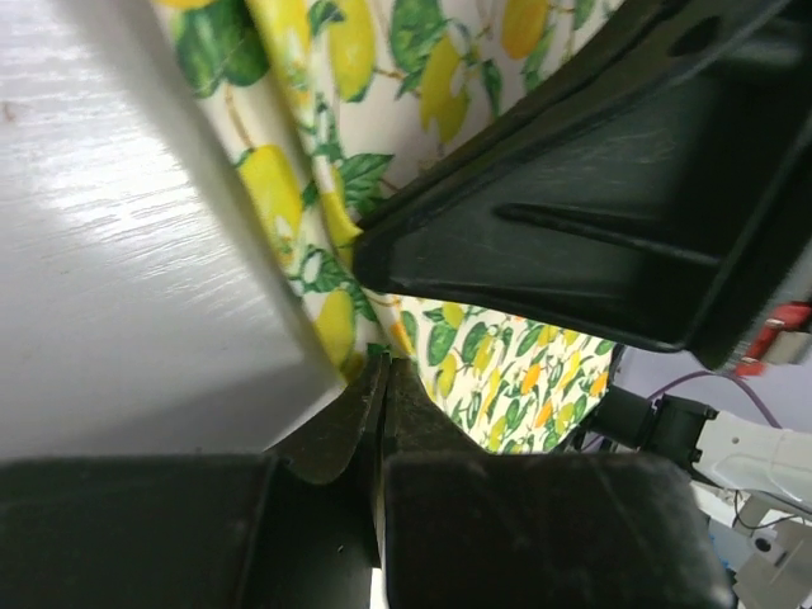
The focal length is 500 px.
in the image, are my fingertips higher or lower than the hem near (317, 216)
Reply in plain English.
The fingertips are lower in the image.
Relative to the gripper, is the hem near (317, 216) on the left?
Yes.
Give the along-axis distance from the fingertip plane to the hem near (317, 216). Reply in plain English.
To be level with the hem near (317, 216), the gripper must still advance 0.6 centimeters.
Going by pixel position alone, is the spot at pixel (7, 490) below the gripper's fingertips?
Yes.
